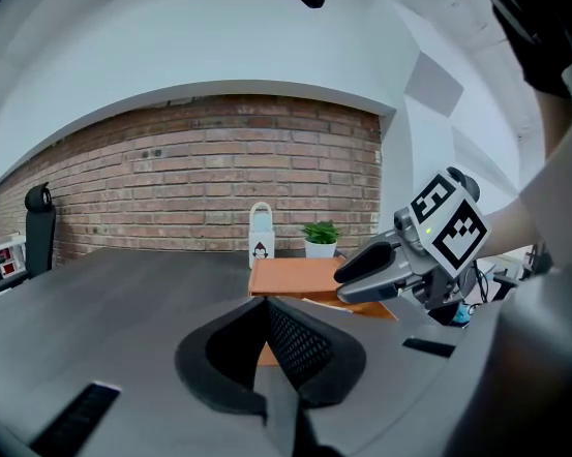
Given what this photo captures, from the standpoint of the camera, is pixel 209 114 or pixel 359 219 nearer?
pixel 209 114

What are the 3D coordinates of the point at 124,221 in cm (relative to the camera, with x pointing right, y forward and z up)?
(-78.2, 53.6, 2.2)

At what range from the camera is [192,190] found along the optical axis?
1.914 feet

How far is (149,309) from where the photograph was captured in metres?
0.26

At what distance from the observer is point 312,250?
0.51m

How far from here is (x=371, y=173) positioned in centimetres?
72.5

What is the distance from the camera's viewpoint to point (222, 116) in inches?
21.37

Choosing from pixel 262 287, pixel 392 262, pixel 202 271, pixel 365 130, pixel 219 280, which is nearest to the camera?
pixel 392 262

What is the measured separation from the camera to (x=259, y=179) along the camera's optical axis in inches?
24.78

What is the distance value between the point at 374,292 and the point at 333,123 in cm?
74.7

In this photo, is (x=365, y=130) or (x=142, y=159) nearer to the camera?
(x=142, y=159)

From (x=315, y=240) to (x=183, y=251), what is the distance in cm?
57.3

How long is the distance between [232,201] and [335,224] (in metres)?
0.49

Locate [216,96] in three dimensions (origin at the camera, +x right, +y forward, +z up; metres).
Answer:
(-0.294, 0.514, 0.583)

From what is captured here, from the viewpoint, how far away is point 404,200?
24.33 inches

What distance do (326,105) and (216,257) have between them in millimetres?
848

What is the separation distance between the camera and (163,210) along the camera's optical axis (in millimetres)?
572

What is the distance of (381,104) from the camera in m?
0.54

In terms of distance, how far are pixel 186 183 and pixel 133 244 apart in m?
0.43

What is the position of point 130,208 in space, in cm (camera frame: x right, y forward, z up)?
(-73.0, 53.3, 8.7)

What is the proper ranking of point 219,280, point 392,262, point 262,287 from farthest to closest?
1. point 219,280
2. point 262,287
3. point 392,262

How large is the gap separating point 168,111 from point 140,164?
28.2cm
